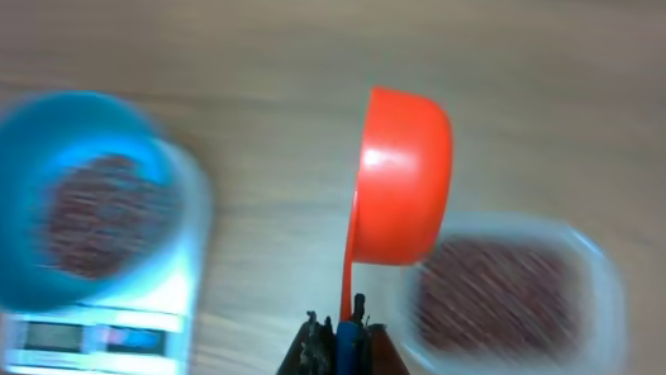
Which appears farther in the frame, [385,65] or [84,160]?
[385,65]

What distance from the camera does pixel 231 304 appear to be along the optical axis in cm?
38.1

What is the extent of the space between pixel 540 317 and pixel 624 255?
101 millimetres

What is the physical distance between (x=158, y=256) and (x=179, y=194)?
55 millimetres

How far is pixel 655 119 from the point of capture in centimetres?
39.1

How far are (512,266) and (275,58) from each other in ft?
1.036

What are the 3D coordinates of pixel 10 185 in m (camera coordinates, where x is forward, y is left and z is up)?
(0.355, 0.267, 0.001)

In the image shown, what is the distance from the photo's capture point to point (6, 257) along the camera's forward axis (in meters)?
0.338

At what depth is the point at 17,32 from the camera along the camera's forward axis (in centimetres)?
47.4

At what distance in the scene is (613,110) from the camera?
39.7 cm

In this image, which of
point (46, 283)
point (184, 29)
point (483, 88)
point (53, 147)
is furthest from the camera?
point (184, 29)

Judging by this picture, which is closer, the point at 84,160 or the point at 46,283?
the point at 46,283

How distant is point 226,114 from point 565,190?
1.131 feet

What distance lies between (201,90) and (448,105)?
256 millimetres

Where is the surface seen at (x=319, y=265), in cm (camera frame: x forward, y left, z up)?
(38.3, 1.2, -7.3)

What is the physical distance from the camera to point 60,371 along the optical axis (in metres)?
0.364

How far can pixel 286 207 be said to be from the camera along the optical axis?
40.0 cm

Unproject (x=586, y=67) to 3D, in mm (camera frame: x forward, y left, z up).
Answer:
(411, -264, 124)

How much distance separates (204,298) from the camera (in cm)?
38.4

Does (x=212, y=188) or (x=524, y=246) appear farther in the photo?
(x=212, y=188)

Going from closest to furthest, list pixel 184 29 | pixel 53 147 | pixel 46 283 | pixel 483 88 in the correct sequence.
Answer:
1. pixel 46 283
2. pixel 53 147
3. pixel 483 88
4. pixel 184 29

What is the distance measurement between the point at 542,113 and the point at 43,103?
443mm

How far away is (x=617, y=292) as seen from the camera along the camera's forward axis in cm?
35.4
